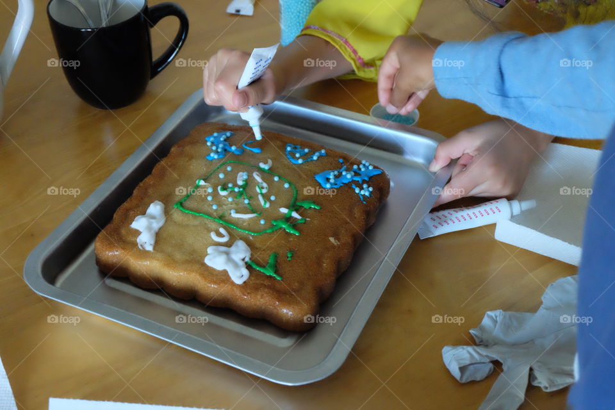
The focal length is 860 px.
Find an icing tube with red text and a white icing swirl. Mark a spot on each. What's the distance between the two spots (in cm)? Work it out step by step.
Icing tube with red text: pixel (471, 216), depth ≈ 72.1 cm
White icing swirl: pixel (149, 225), depth ≈ 68.2 cm
Offset across the image ≈ 26.4 cm
Depth offset = 72.1 − 68.2 = 3.9 cm
Distance = √(offset across the image² + depth offset²) = √(26.4² + 3.9²) = 26.7 cm
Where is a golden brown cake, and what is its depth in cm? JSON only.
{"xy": [246, 223], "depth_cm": 69.1}
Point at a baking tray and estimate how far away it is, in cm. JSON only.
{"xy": [229, 327], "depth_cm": 64.9}
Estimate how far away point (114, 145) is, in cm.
79.8
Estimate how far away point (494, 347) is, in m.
0.635
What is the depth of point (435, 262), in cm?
70.1
